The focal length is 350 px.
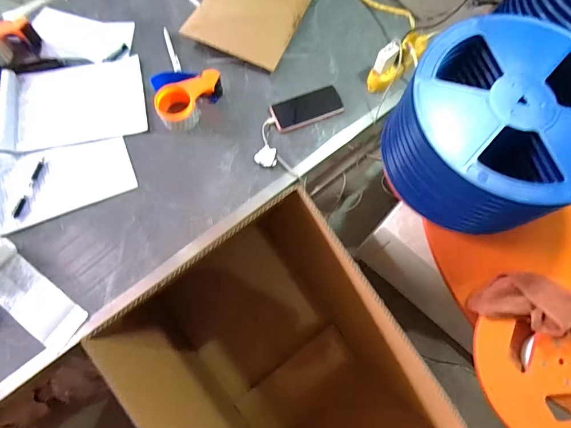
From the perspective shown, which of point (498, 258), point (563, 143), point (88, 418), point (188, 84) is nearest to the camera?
point (563, 143)

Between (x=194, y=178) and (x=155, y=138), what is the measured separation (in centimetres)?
13.2

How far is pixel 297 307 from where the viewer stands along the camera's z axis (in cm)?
100.6

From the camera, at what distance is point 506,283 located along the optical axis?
0.602m

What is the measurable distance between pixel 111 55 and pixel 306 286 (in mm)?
757

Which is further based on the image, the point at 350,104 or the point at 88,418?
the point at 88,418

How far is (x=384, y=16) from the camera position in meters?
0.860

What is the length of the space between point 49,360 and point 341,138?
71.8 centimetres

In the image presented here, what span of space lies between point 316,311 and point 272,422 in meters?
0.322

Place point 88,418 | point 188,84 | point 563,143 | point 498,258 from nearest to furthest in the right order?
point 563,143, point 498,258, point 188,84, point 88,418

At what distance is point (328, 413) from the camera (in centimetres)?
95.1

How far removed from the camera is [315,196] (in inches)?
44.43

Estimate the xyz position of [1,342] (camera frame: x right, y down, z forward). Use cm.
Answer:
(-51.5, 23.3, 63.2)

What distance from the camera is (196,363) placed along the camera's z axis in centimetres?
93.8

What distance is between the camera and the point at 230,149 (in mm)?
760

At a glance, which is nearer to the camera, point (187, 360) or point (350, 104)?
point (350, 104)

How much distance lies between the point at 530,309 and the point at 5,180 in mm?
993

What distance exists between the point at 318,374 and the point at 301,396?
77 millimetres

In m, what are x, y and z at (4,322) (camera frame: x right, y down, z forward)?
(-0.520, 0.200, 0.646)

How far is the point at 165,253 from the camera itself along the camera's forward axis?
0.702m

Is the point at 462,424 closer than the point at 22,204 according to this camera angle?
Yes

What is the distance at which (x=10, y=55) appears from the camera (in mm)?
750

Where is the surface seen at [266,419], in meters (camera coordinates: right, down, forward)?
(-0.051, 0.569, 0.965)
